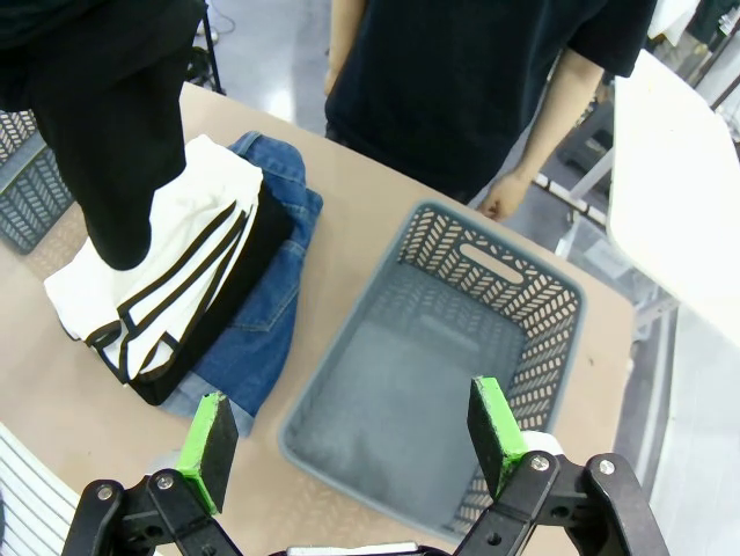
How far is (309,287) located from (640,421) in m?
1.705

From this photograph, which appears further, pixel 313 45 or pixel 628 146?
pixel 313 45

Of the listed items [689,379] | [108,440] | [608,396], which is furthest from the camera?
[689,379]

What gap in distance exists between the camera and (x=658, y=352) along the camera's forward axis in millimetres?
1673

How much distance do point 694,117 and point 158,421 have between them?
1663 mm

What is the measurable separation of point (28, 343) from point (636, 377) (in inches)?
80.35

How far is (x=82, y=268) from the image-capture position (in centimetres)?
37.1

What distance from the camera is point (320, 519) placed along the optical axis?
39.5 cm

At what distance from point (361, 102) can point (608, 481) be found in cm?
71.5

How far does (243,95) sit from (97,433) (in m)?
1.821

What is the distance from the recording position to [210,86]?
5.917 feet

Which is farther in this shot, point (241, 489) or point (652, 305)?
point (652, 305)

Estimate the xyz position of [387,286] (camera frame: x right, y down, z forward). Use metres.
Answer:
(0.022, 0.011, 0.525)

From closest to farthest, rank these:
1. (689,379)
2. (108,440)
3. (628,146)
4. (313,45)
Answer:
(108,440), (628,146), (689,379), (313,45)

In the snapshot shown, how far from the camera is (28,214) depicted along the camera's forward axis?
41.7 cm

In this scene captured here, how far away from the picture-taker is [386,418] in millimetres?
455

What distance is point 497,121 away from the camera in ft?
2.070

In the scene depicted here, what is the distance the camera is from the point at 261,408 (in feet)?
1.432

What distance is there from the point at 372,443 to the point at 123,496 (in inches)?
15.18

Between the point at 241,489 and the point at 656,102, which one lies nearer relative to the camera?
the point at 241,489

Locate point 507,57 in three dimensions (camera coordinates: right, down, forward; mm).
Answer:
(195, -314, 522)

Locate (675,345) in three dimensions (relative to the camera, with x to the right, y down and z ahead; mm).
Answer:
(1494, 321, 1662)

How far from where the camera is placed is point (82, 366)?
41.0 centimetres
